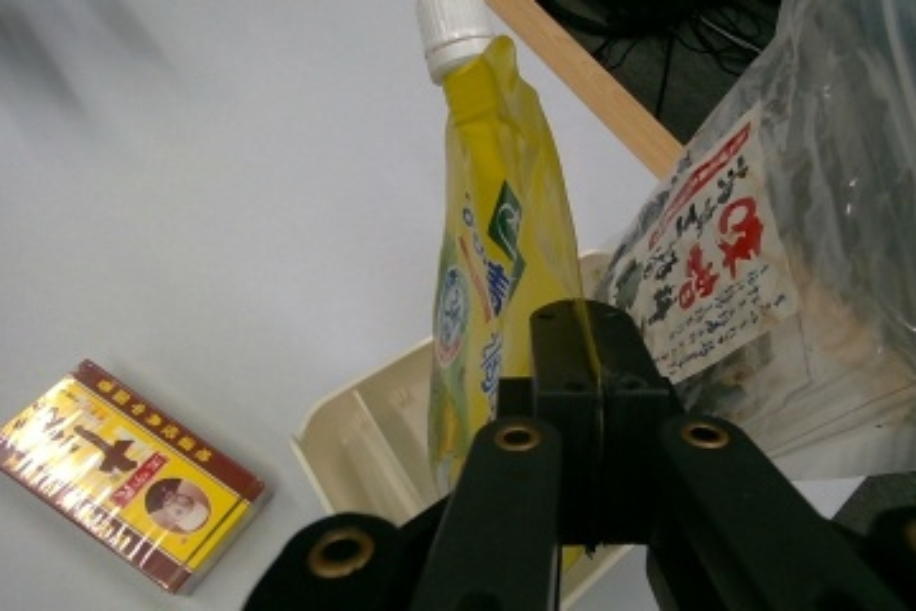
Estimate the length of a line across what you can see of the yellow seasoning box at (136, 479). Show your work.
Physical size ~ 12.0 cm
Opposite edges: (34, 406), (227, 544)
Size in the image = sqrt((227 - 34)**2 + (544 - 406)**2) = 237 px
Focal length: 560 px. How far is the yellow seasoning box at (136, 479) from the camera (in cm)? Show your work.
Distance from the camera = focal length * physical size / size in the image = 560 * 12.0 / 237 = 28.4 cm
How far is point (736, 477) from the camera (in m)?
0.063
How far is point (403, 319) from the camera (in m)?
0.367
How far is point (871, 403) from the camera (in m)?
0.137
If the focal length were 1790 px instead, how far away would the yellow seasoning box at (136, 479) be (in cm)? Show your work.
Distance from the camera = focal length * physical size / size in the image = 1790 * 12.0 / 237 = 90.6 cm
